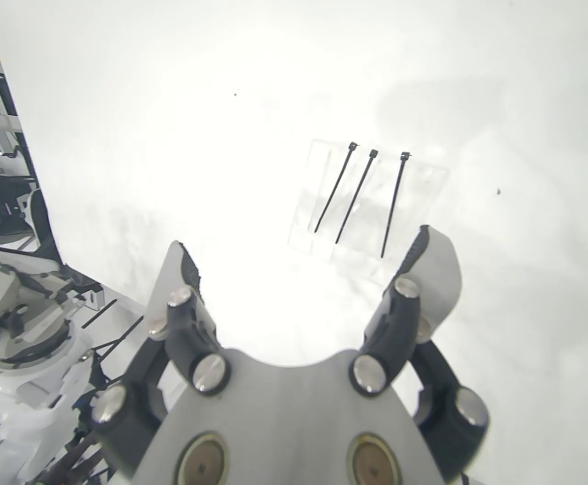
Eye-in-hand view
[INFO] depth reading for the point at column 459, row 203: 16.2 cm
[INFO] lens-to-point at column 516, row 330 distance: 17.1 cm
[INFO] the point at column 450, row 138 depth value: 15.3 cm
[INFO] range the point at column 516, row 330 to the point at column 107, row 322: 311.8 cm
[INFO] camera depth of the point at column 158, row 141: 27.2 cm
